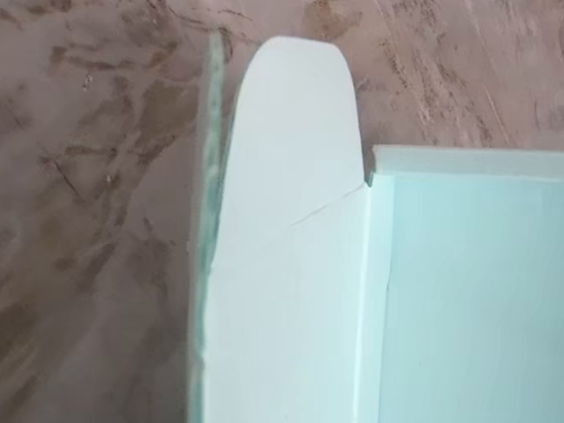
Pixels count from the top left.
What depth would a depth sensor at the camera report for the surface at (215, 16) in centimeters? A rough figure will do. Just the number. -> 23
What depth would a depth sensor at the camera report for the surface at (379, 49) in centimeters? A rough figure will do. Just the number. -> 34
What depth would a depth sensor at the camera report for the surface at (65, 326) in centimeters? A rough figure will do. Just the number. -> 15
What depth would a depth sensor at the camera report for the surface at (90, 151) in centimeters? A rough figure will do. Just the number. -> 17
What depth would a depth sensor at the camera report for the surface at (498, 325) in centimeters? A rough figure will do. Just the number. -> 24
